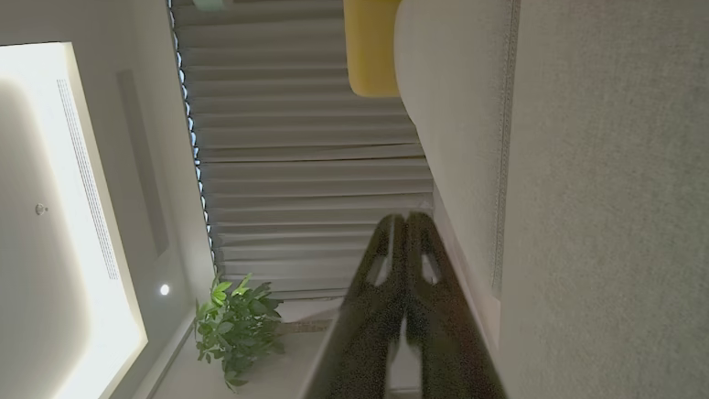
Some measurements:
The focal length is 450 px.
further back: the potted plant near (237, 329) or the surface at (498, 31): potted plant near (237, 329)
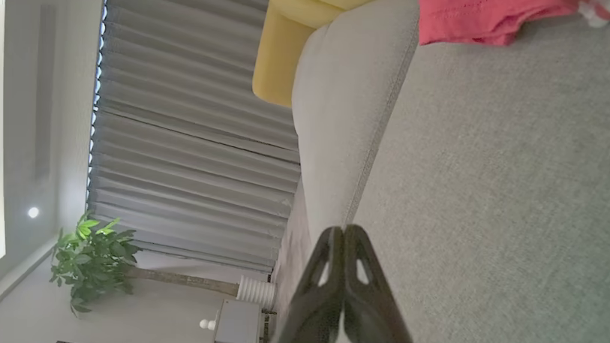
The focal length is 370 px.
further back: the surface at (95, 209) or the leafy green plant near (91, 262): surface at (95, 209)
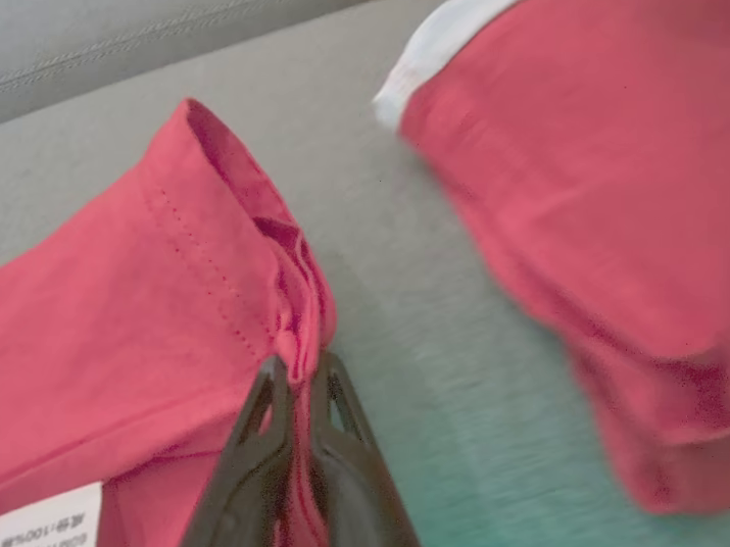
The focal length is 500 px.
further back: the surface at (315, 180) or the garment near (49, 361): surface at (315, 180)
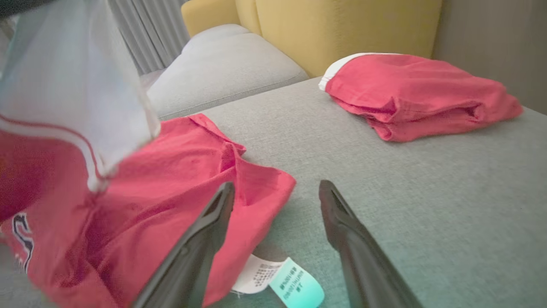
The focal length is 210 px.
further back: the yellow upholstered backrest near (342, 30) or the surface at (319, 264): yellow upholstered backrest near (342, 30)
